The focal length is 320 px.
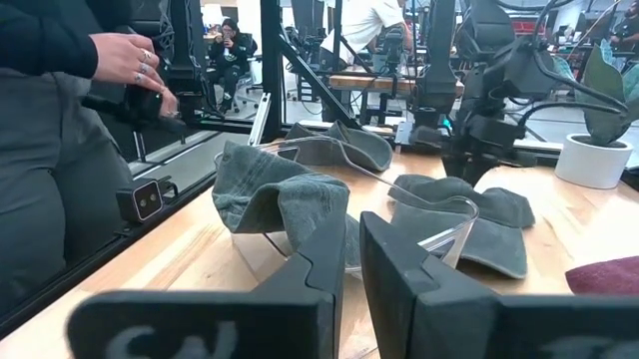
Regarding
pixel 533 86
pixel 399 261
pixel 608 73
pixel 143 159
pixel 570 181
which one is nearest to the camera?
pixel 399 261

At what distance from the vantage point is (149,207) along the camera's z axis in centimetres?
43.2

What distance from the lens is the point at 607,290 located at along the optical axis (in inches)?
13.10

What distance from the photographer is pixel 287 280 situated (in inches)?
2.50

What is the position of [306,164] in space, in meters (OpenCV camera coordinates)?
(-0.025, -0.032, 0.660)

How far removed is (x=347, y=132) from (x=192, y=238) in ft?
1.511

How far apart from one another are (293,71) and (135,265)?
0.598m

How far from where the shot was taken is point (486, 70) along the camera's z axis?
1.414 feet

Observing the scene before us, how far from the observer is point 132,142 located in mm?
3194

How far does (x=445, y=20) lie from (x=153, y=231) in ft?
2.056

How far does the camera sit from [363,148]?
71.0 centimetres

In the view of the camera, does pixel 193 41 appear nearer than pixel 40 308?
No

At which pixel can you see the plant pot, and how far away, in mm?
[591, 160], 593 mm

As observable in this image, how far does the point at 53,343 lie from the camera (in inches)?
10.55

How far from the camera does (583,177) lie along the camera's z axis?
613 millimetres

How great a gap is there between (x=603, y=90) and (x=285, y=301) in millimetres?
719

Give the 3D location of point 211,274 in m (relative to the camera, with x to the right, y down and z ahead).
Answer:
(-0.115, 0.102, 0.346)

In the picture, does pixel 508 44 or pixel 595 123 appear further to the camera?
pixel 595 123
